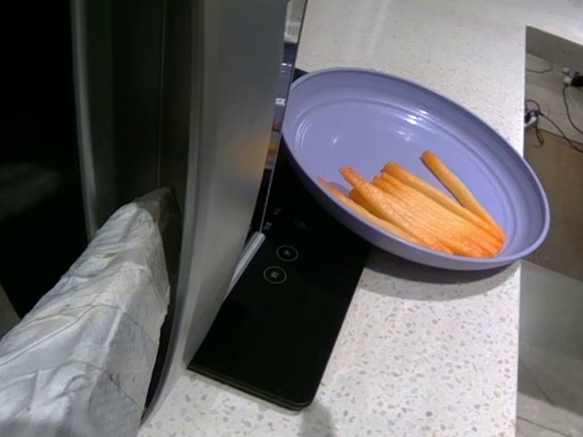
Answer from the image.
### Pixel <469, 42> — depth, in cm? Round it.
64

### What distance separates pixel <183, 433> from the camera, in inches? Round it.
9

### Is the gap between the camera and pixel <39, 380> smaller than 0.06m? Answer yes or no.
No.

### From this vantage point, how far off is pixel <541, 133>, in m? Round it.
2.07

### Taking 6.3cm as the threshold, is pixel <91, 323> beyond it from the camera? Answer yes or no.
Yes.

